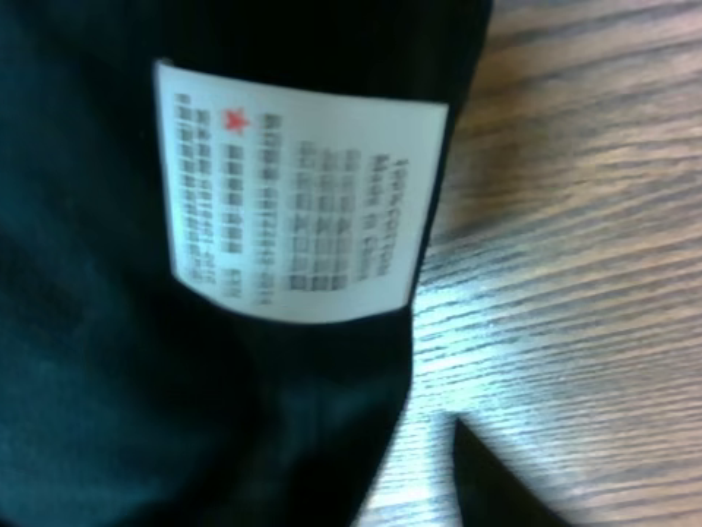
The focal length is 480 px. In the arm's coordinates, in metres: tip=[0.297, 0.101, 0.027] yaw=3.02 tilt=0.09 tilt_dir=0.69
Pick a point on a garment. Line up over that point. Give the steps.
Garment: pixel (108, 404)
Going straight down, the gripper lands at: (364, 341)
Gap right in the image ≈ -0.072 m
Gap up in the image ≈ -0.024 m
Image right, in the arm's axes = (cos(yaw), sin(yaw)) = (cos(3.02), sin(3.02)) = (-0.993, 0.121)
Image up, in the arm's axes = (-sin(yaw), cos(yaw)) = (-0.121, -0.993)
Move = gap right × image right + gap up × image up = -0.072 × (-0.993, 0.121) + (-0.024) × (-0.121, -0.993) = (0.074, 0.015) m
Goal = tip + move = (0.297, 0.101) + (0.074, 0.015) = (0.371, 0.116) m
Distance to move = √(0.074² + 0.015²) = 0.076 m
Lined up before moving (within 0.02 m)? 0.076 ≥ 0.02, so no
